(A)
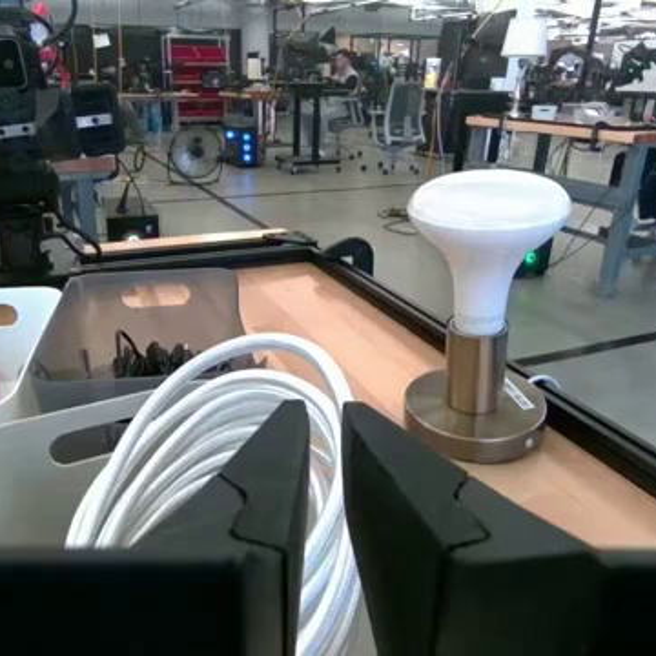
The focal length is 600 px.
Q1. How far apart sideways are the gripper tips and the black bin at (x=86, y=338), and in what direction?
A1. Left: 167 mm

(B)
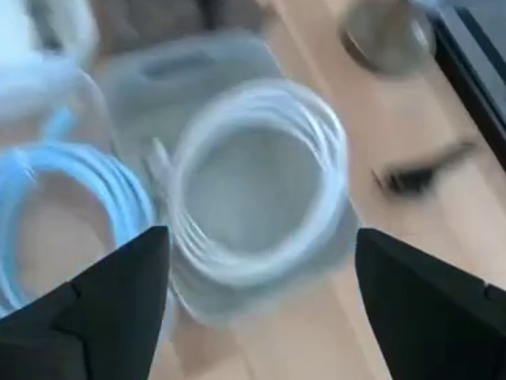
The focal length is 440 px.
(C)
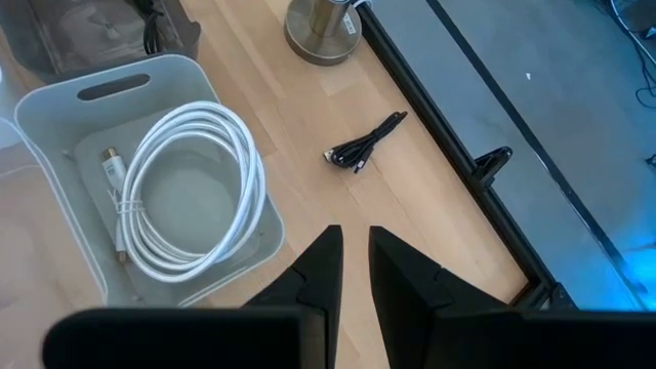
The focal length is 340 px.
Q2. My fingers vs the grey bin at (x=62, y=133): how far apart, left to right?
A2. Left: 237 mm

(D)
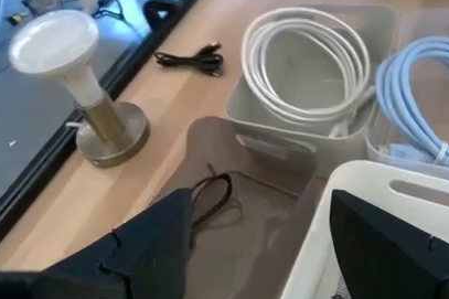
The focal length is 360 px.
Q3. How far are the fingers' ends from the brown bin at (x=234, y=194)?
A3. 282 mm

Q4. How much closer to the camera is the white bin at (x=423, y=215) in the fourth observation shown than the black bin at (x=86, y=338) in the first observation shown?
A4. 212 mm

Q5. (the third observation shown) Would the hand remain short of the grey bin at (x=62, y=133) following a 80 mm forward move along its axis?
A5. Yep

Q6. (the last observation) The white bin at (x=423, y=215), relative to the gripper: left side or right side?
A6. Right

